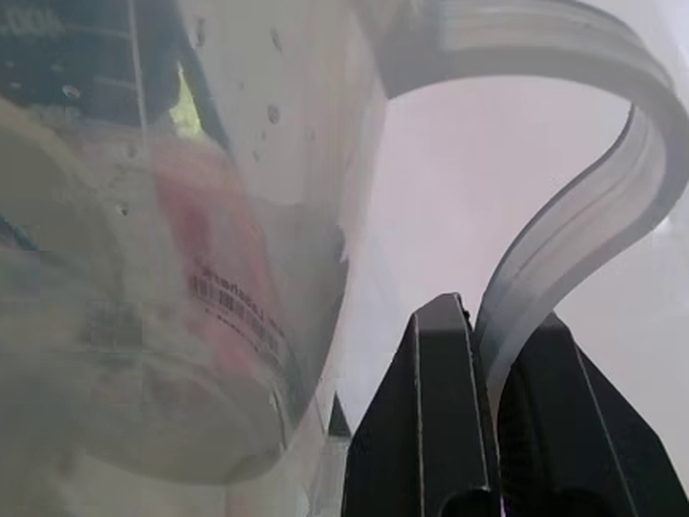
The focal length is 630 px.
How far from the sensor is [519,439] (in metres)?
0.069

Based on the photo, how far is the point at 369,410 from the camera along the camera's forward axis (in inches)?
2.77

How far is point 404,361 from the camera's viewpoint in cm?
7.5

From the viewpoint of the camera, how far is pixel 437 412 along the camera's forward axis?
0.223 feet

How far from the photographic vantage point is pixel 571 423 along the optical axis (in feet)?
0.216

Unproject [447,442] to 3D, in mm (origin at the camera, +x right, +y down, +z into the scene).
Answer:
(11, 19, 65)

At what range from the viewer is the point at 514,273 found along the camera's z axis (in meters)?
0.081

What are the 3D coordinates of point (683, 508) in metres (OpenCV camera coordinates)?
(0.033, 0.025, 0.059)

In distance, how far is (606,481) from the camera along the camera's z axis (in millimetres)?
61

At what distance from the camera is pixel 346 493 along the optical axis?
0.062 metres

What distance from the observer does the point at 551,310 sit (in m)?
0.078

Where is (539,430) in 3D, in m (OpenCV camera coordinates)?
(0.021, 0.019, 0.066)
